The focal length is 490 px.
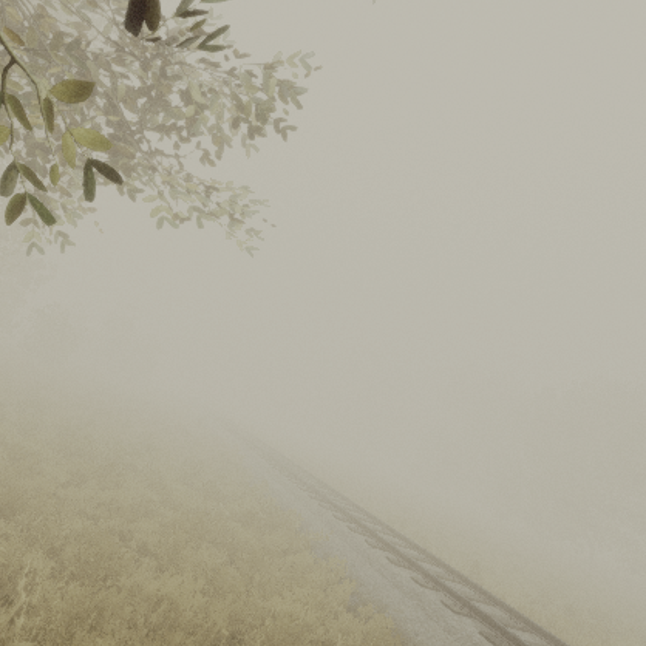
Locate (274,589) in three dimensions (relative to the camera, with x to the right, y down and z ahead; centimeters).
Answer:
(-71, 421, 784)

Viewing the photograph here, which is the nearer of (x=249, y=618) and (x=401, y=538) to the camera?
(x=249, y=618)

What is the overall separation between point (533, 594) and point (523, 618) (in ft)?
23.7

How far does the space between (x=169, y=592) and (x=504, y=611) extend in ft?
25.6

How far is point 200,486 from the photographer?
560 inches

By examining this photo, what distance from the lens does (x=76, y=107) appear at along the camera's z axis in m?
5.26

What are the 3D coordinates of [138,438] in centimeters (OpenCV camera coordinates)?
(-601, 391, 1755)

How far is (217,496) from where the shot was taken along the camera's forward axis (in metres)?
13.5

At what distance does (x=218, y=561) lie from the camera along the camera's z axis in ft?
28.6

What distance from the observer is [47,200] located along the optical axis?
686 cm

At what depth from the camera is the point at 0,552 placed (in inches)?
228

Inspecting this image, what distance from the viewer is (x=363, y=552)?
1190cm

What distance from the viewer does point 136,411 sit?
2546cm

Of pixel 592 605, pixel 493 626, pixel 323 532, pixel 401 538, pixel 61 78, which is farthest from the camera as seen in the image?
pixel 592 605

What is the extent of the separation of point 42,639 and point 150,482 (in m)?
7.44

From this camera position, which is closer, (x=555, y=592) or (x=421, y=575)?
(x=421, y=575)

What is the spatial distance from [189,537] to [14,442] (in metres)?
4.83

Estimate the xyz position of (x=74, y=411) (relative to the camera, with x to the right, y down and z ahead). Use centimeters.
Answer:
(-894, 334, 1970)

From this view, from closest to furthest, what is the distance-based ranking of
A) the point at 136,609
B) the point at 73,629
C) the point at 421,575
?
the point at 73,629
the point at 136,609
the point at 421,575

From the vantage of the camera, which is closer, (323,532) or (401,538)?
(323,532)
